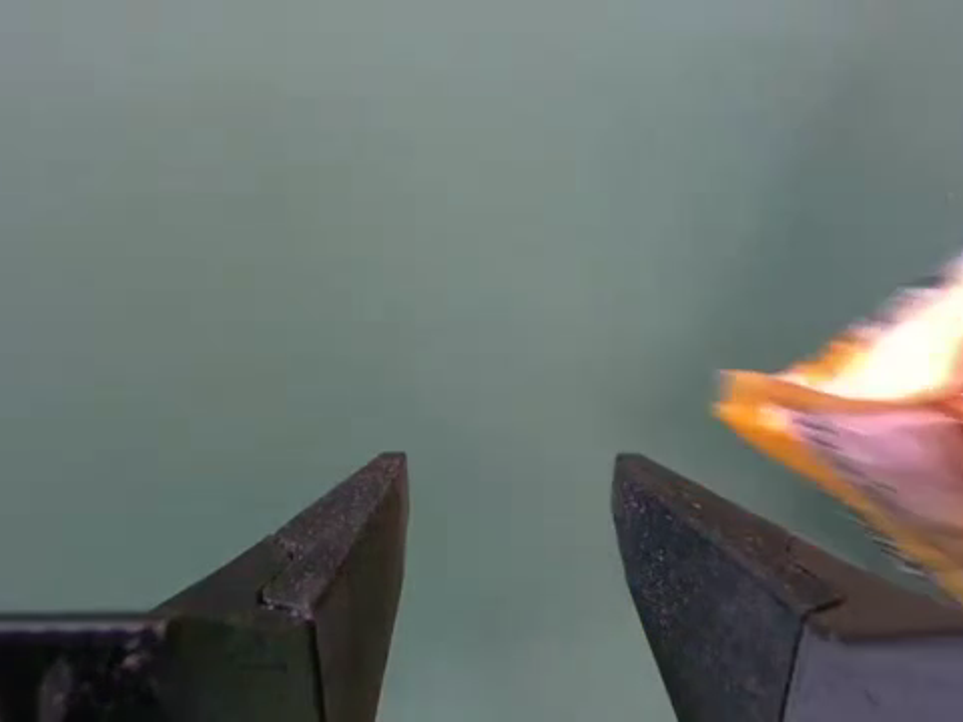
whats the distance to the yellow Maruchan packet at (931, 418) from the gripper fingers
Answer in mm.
61
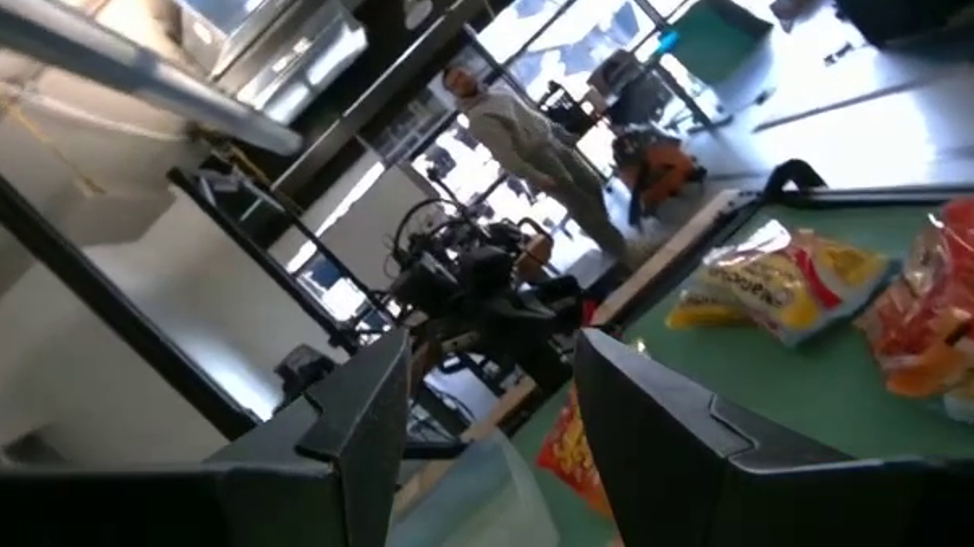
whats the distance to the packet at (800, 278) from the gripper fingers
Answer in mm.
440
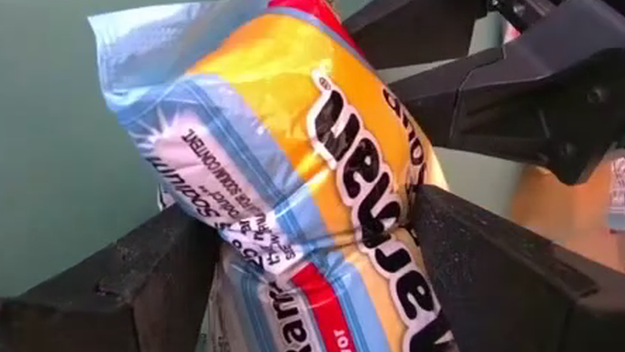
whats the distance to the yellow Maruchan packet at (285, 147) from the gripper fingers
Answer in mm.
32
